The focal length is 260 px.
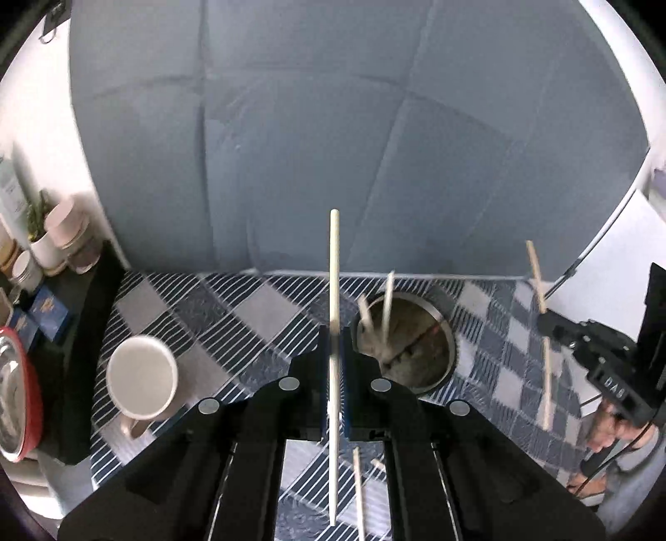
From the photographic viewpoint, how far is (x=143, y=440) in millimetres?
211

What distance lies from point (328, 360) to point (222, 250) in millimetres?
323

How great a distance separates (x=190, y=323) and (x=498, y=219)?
21.08 inches

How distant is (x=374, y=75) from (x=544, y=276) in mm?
780

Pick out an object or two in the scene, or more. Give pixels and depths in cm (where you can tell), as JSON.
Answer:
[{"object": "pale chopstick", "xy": [334, 266]}, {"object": "white mug", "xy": [142, 377], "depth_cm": 22.9}, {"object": "red-rimmed metal bowl", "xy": [17, 391]}, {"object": "checked tablecloth", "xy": [258, 312], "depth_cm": 37.7}, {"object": "grey-blue backdrop", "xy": [333, 125], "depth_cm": 23.3}, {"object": "round metal holder", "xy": [448, 333], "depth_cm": 23.8}]

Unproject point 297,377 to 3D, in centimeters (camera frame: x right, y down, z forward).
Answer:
(-1.2, 3.8, 8.6)

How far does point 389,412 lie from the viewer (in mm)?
68

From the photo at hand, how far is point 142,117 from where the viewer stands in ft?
0.59

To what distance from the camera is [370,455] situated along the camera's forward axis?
281 mm

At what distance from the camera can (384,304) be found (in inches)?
9.63

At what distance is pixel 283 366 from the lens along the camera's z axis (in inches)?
13.26

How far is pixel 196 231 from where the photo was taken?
0.32 metres

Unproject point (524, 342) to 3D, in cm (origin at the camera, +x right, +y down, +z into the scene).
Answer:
(45.5, 16.9, 46.5)

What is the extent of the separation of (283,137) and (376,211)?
162 mm

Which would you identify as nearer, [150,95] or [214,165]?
[150,95]

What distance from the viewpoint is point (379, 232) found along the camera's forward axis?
1.238 feet

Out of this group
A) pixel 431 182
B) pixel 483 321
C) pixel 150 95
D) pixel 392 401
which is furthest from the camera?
pixel 483 321
